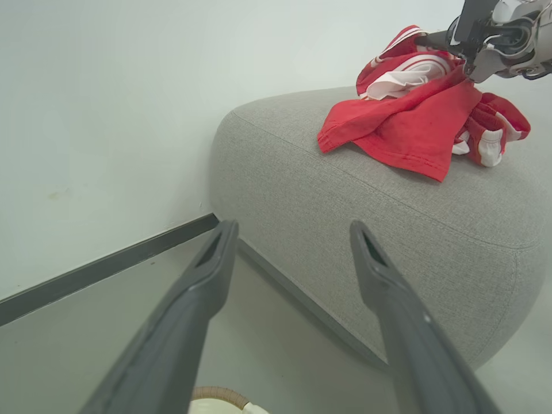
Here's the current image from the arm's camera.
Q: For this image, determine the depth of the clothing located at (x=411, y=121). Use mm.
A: about 346 mm
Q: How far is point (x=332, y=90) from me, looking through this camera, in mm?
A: about 646 mm
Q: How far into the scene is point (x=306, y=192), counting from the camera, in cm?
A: about 41.0 cm
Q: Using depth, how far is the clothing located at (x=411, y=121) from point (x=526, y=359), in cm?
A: about 56.2 cm
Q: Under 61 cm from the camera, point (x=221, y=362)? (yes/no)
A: yes
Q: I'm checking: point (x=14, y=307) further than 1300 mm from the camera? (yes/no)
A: no
